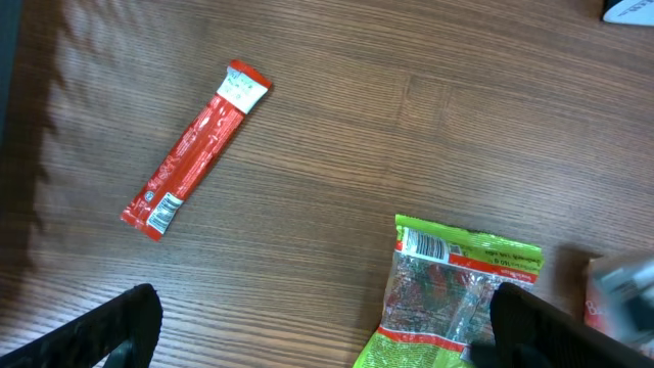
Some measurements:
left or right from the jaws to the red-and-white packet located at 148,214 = left
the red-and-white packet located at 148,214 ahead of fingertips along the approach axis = 14.7 centimeters
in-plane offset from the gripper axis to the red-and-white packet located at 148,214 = left by 13.7 centimeters, down by 6.0 centimeters
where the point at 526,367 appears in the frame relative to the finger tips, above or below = below
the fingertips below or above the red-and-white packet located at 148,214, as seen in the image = below
